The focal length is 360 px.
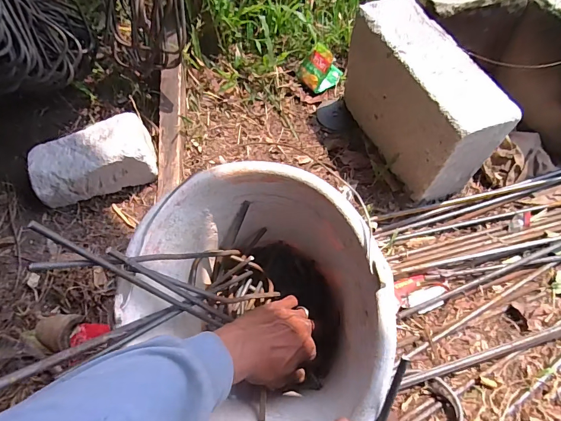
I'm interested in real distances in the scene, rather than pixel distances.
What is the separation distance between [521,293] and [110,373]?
53.4cm

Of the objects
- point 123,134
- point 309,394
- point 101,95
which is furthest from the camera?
point 101,95

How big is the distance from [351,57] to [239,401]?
57.9cm

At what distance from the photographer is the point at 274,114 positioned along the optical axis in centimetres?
73.4

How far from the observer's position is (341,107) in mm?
740

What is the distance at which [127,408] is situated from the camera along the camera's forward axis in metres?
0.23

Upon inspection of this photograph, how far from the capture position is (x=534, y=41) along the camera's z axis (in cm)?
62.1

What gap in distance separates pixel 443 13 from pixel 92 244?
701mm

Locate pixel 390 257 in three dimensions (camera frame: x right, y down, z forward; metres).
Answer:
(0.174, 0.074, 0.567)

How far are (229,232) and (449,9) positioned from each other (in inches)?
20.23

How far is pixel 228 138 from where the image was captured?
701mm

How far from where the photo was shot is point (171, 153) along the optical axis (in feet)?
2.11

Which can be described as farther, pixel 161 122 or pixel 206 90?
pixel 206 90

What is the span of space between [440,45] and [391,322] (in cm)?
43.1

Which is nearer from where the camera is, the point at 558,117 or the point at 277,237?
the point at 277,237

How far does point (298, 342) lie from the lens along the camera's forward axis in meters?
0.39

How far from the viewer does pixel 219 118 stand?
2.365 feet

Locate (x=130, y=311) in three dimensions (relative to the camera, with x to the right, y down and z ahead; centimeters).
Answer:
(-14.3, 9.6, 34.2)

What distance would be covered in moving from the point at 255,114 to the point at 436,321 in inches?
19.70

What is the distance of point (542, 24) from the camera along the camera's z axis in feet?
1.96

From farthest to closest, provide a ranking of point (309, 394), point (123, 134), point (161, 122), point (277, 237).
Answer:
point (161, 122), point (123, 134), point (277, 237), point (309, 394)

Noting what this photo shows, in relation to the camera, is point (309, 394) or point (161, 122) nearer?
point (309, 394)

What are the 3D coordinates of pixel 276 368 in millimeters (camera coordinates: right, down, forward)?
(-5, 164, 371)
